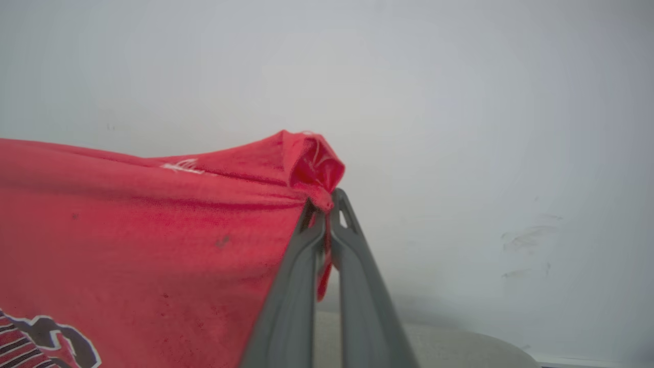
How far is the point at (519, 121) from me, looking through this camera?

Close to 35.7 centimetres.

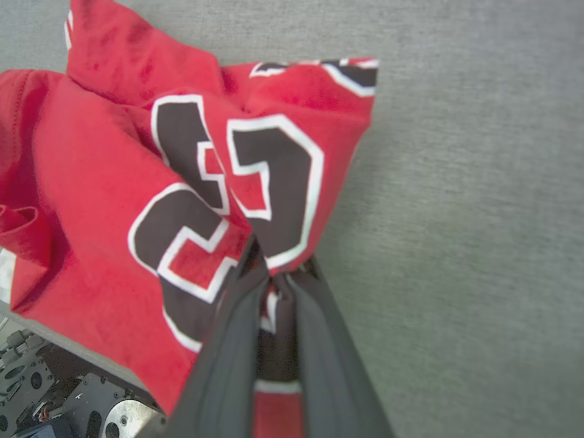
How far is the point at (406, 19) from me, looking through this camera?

Close to 13.2 centimetres.

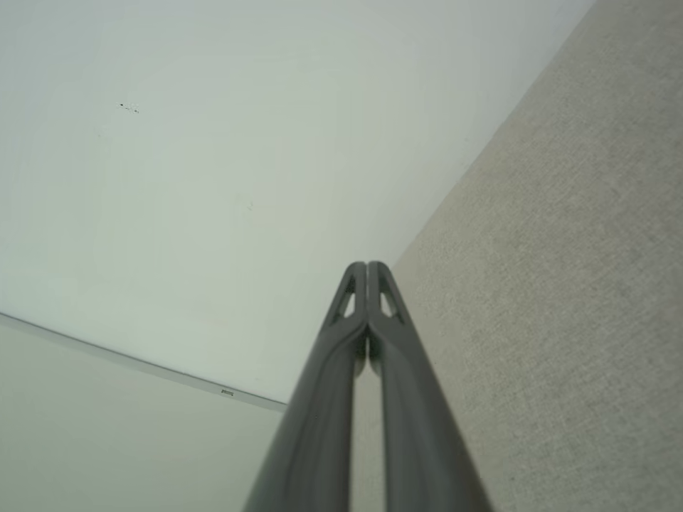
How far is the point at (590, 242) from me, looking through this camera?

Close to 19.3 centimetres.

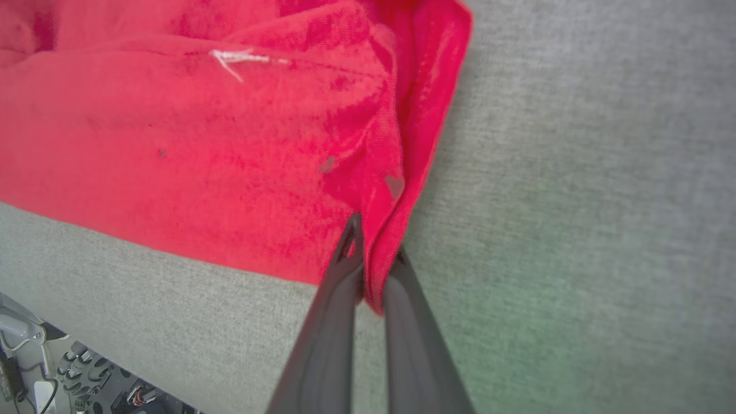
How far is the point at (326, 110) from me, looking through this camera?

Close to 9.4 centimetres.

